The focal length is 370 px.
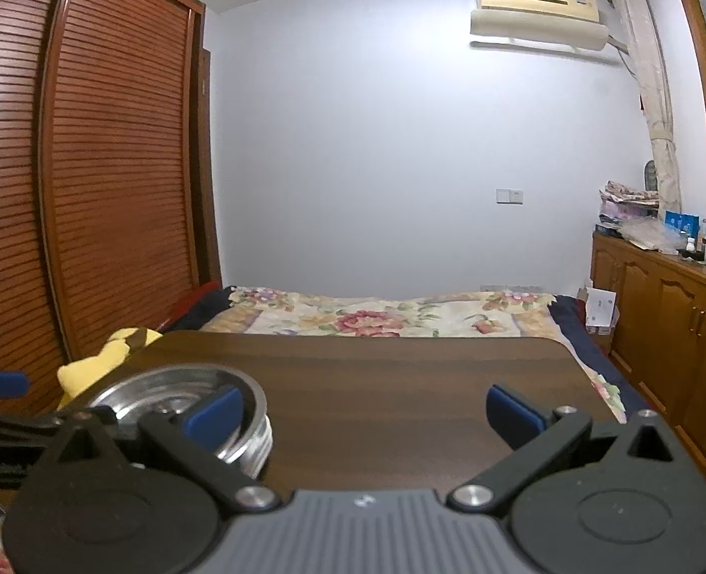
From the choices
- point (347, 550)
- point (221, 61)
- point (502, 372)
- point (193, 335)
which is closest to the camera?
point (347, 550)

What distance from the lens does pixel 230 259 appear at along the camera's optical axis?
2550 millimetres

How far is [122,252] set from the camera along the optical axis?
1044 millimetres

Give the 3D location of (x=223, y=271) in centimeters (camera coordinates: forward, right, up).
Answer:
(258.5, -94.2, 12.0)

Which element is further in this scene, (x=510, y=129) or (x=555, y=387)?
(x=510, y=129)

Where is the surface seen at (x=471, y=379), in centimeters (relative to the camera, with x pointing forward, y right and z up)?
(42.9, 14.6, -11.3)

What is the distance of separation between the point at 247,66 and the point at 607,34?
239.7 cm

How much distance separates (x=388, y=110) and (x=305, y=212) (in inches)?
33.41

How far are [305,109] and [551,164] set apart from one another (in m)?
1.602

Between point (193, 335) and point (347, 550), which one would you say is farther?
point (193, 335)

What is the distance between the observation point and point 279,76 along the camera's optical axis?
2.153m

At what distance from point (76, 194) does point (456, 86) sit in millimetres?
2079

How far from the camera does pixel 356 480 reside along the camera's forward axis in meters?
0.278

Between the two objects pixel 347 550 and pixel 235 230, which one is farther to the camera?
pixel 235 230

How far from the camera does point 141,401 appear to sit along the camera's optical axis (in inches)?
12.16

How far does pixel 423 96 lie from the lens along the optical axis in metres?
2.037

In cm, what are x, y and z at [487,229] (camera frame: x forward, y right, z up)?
(218.5, 83.3, 36.4)

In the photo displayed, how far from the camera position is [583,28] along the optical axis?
1.514 metres

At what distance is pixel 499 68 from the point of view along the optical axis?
1.894m

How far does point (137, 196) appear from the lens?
43.07 inches

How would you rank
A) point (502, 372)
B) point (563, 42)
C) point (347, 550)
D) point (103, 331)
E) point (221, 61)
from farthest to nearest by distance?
1. point (221, 61)
2. point (563, 42)
3. point (103, 331)
4. point (502, 372)
5. point (347, 550)

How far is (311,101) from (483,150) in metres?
1.131

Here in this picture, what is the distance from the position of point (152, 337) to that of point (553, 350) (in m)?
0.814
